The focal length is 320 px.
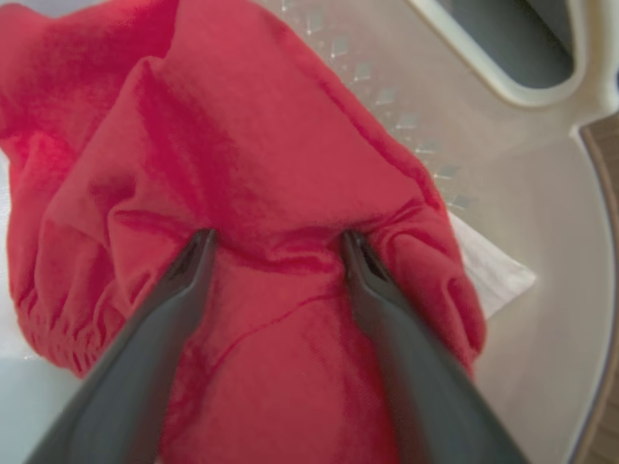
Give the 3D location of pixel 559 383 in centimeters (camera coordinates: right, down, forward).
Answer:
(7.4, 4.5, 10.1)

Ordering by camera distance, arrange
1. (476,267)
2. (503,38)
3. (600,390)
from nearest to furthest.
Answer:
(600,390), (476,267), (503,38)

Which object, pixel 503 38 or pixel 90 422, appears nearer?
pixel 90 422

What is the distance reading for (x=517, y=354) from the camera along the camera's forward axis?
0.367 feet

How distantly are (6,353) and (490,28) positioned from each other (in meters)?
0.41

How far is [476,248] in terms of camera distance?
123mm

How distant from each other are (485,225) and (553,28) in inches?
9.56

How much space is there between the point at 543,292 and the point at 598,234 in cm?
2.4

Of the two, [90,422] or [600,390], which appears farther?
[600,390]

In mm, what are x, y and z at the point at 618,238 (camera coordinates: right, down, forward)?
(87, 2, 95)

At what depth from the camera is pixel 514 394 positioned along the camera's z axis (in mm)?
107

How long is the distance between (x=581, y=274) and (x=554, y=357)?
2.7 centimetres

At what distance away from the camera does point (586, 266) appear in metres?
0.10

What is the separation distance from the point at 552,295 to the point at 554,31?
261mm

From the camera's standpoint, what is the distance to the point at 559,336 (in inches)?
4.18

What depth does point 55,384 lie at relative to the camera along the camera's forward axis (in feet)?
0.39

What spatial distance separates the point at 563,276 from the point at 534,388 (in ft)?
0.12

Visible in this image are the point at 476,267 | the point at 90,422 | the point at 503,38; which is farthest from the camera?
the point at 503,38

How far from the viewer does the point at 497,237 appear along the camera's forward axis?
0.405 ft

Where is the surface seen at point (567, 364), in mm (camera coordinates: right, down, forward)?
(77, 40, 102)

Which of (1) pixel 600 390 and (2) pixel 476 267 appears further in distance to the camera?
(2) pixel 476 267

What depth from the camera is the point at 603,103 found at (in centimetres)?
8.4

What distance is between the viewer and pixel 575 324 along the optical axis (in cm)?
10.4
